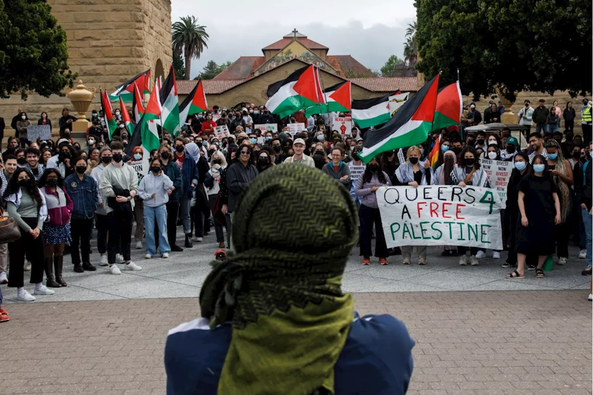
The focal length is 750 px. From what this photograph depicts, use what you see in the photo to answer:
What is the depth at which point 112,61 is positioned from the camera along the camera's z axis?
94.8ft

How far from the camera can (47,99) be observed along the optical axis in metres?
30.0

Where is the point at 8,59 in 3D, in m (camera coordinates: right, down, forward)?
(-8.09, -3.89, 21.08)

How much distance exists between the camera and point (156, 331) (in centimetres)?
773

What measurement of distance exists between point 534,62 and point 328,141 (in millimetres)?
5912

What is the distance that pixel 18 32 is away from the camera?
21.5 m

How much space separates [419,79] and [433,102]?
35.2 meters

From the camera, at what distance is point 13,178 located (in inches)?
370

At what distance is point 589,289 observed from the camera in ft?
31.1

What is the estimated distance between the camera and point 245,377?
2.05 m

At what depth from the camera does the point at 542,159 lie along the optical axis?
404 inches

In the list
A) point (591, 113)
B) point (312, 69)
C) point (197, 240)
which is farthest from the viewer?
point (591, 113)

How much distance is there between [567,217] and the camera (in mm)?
11086

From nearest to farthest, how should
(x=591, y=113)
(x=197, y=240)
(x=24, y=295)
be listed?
(x=24, y=295)
(x=197, y=240)
(x=591, y=113)

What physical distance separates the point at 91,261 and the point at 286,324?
10749 millimetres

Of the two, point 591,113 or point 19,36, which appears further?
point 591,113

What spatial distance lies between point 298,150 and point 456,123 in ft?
10.2

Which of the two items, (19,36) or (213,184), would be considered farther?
(19,36)

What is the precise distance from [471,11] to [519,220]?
15329mm

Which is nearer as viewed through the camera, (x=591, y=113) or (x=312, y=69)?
(x=312, y=69)

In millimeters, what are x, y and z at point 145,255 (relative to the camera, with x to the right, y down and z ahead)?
(-2506, 959, 12469)

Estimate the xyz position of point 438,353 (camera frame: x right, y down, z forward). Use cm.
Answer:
(128, 140, 676)

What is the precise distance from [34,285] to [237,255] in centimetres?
901
